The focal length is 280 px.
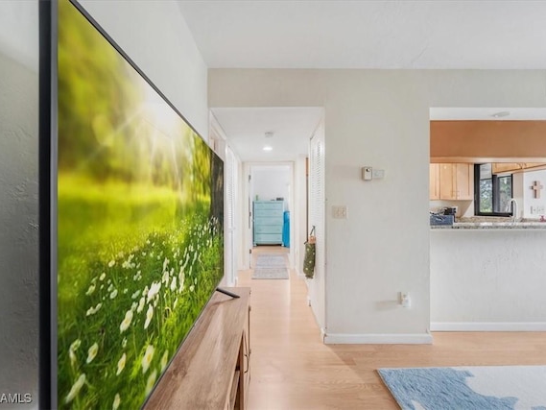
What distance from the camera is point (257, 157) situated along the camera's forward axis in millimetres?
4968

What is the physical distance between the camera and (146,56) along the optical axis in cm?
121

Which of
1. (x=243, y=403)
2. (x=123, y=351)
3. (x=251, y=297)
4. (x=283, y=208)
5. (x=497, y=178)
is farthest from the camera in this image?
(x=283, y=208)

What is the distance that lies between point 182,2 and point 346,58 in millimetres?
1353

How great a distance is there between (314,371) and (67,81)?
7.57ft

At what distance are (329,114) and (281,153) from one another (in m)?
2.06

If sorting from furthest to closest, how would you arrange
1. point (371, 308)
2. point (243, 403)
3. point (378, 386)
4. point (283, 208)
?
point (283, 208), point (371, 308), point (378, 386), point (243, 403)

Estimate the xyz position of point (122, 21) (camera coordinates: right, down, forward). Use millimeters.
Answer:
(-550, -669, 1016)

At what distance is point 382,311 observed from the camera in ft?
8.32

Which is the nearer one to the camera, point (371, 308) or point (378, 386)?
point (378, 386)

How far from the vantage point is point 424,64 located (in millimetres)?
2475

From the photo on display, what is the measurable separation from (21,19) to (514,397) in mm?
2905

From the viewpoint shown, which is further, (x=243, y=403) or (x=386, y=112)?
(x=386, y=112)

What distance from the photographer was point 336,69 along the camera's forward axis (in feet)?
8.31

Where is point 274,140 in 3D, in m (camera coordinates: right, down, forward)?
(0.02, -0.86, 3.73)

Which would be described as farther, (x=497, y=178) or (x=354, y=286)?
(x=497, y=178)

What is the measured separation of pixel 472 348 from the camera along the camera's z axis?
2.44 meters

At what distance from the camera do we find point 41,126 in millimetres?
427

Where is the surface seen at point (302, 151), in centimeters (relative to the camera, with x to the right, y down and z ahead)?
(47, -85, 442)

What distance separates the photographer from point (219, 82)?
254 cm

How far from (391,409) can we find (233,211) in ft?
9.29

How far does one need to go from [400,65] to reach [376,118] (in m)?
0.49

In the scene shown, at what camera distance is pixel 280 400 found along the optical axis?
182 centimetres
